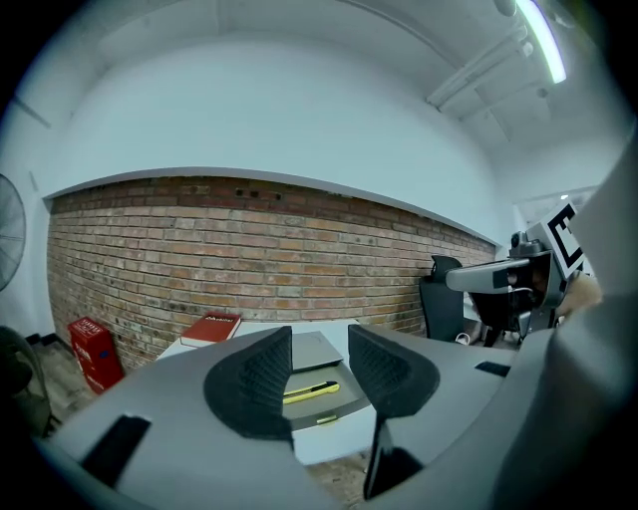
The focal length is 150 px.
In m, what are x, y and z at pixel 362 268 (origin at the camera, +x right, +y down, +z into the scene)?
(0.233, 0.073, 0.810)

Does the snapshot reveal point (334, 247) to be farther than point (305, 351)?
Yes

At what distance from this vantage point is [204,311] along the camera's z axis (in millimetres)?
588

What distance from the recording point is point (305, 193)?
72.2 cm

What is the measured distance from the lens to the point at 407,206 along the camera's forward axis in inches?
31.06

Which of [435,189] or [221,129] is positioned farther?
[435,189]

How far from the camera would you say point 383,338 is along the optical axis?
71 millimetres

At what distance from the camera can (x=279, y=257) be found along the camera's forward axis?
69.0 cm

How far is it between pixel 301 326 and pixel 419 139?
54.49 inches

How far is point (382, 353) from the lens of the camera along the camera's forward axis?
0.06 meters

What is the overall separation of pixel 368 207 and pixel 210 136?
2.826 feet

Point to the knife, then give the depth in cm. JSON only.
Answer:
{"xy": [311, 391], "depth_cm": 28.8}

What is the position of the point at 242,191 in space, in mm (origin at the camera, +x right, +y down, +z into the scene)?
(-366, -302, 637)

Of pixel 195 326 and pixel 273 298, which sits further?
pixel 273 298

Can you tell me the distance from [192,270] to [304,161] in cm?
70.2

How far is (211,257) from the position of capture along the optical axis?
602 millimetres

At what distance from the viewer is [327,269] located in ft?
2.48

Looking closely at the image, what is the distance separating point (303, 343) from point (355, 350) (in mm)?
437
